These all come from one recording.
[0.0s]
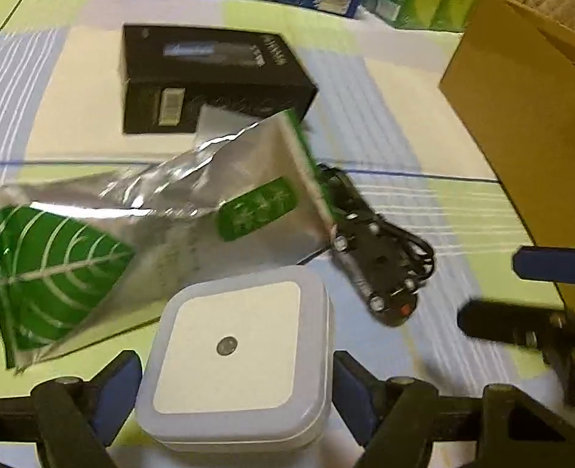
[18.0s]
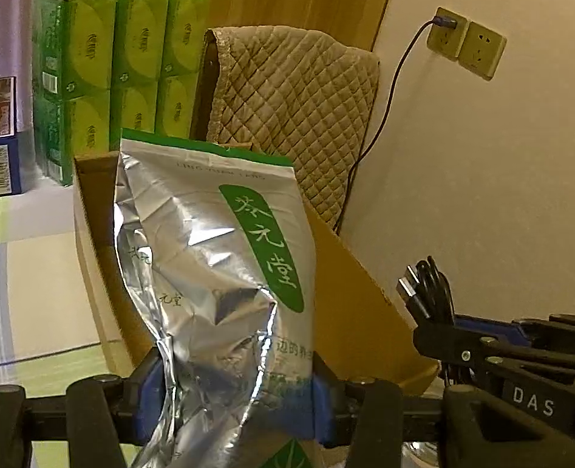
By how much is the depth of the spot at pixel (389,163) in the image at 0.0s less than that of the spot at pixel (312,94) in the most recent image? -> 21.0 in
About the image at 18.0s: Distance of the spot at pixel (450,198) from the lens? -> 34.6 in
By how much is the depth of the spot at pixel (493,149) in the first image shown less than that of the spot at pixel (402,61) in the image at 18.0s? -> 20.6 in
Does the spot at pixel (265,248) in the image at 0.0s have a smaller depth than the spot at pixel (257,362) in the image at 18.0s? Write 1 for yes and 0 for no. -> 0
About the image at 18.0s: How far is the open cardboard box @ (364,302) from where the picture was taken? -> 15.5 in
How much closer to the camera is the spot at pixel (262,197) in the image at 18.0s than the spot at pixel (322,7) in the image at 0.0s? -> 12.9 in
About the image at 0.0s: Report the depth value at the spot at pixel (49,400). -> 3.2 in
